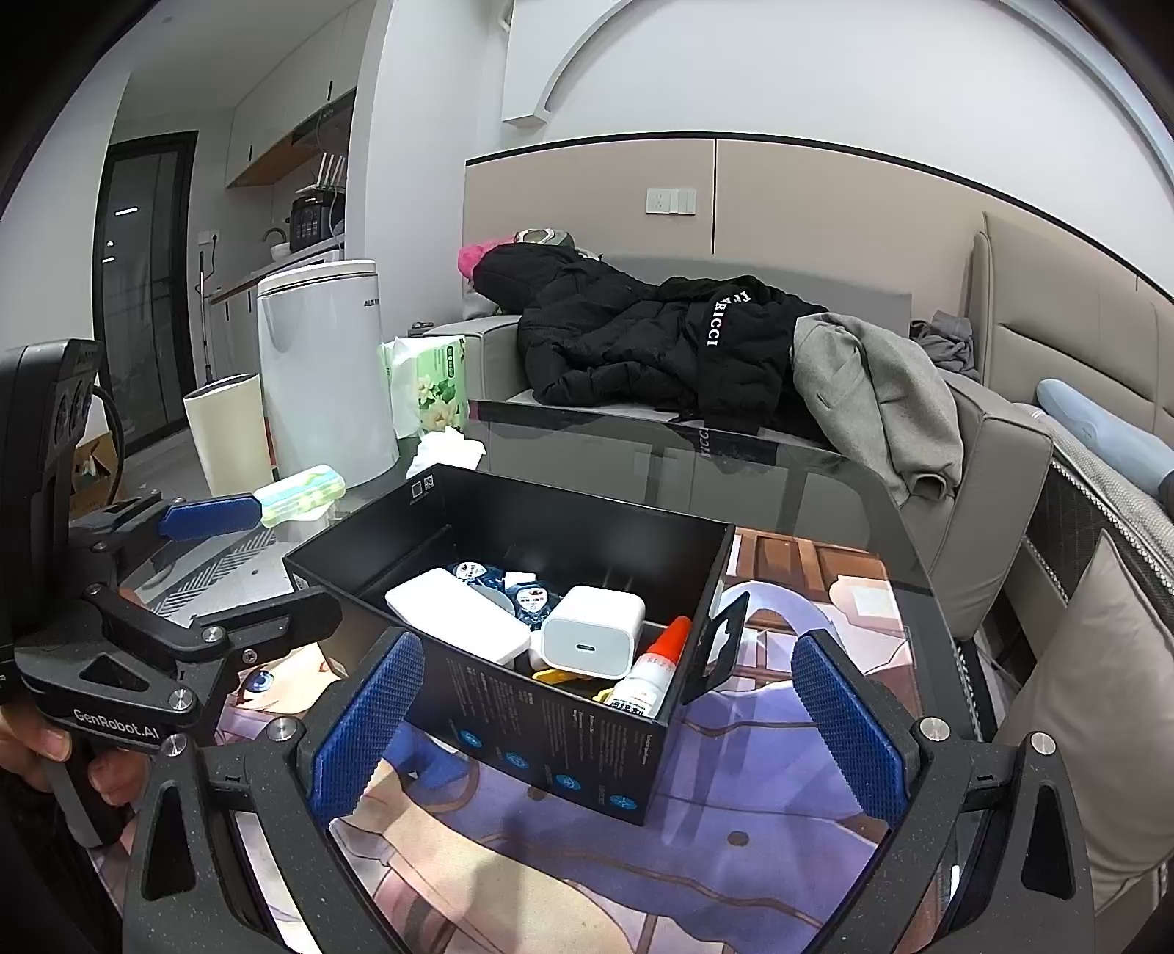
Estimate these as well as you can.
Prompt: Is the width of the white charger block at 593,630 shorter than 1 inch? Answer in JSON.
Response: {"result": false}

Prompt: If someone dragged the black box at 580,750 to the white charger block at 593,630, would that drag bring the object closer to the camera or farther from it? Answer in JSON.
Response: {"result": "farther"}

